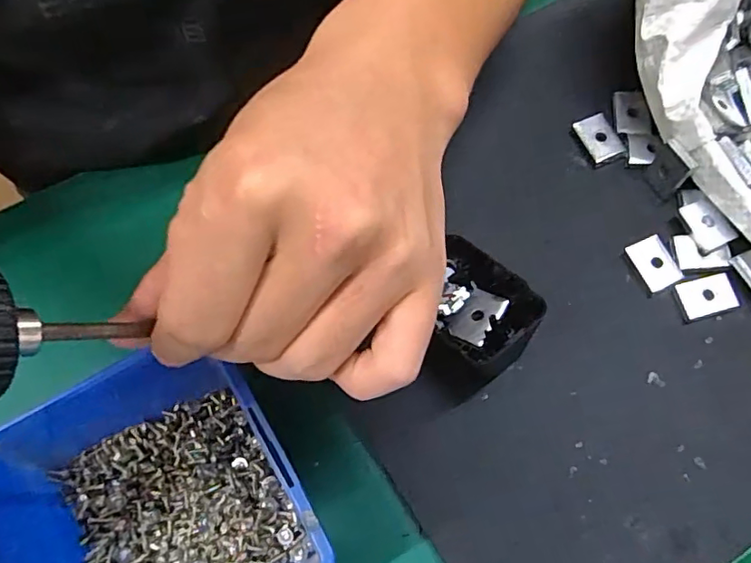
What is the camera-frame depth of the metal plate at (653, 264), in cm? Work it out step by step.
Edges: (640, 240), (669, 287)
True size across the view ≈ 2.9 cm
Apparent size = sqrt((669 - 640)^2 + (287 - 240)^2) = 55 px
Focal length ≈ 540 px
Distance = focal length * true size / apparent size = 540 * 2.9 / 55 = 28.5 cm
